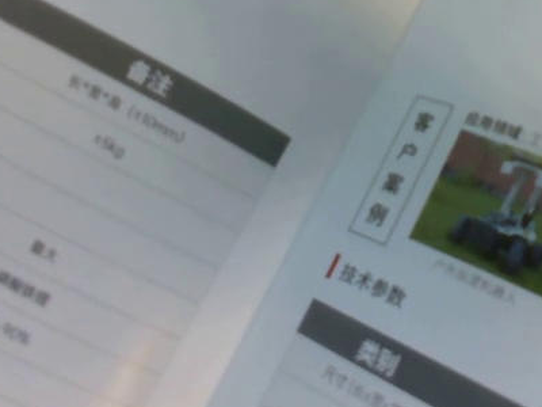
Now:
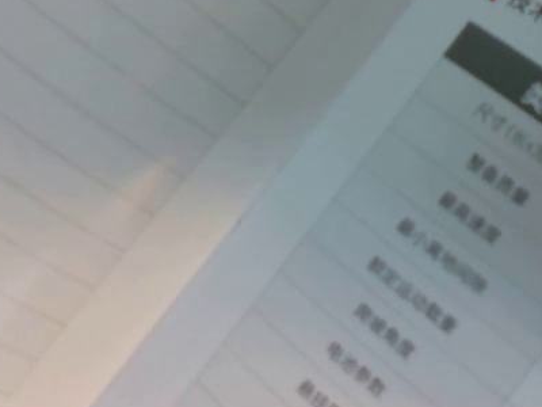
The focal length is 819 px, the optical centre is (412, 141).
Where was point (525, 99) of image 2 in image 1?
[359, 356]
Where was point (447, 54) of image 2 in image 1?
[299, 330]
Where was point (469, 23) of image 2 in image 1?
[313, 300]
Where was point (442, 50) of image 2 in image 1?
[295, 327]
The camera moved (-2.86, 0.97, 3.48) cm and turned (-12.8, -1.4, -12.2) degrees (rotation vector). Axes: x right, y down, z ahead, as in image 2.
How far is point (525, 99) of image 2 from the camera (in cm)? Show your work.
In image 1: (359, 356)
Lens distortion: small
With the camera's turn undone = (359, 356) rotated by (12.8, 1.4, 12.2) degrees = (357, 156)
Parallax in x = 357 - 525 = -168 px
Pixels from centre = 357 - 412 = -55 px
Depth = (focal length · move right - pixels from centre · move ahead) / parallax = (819 · (-2.86) - (-55) · 3.48) / (-168) = (-2342.34 - (-191.4)) / (-168) = -2150.94 / (-168) = 12.8 cm
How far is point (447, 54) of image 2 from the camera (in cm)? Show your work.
In image 1: (299, 330)
Lens distortion: small
With the camera's turn undone = (299, 330) rotated by (12.8, 1.4, 12.2) degrees = (304, 120)
Parallax in x = 304 - 447 = -143 px
Pixels from centre = 304 - 412 = -108 px
Depth = (focal length · move right - pixels from centre · move ahead) / parallax = (819 · (-2.86) - (-108) · 3.48) / (-143) = (-2342.34 - (-375.84)) / (-143) = -1966.5 / (-143) = 13.8 cm
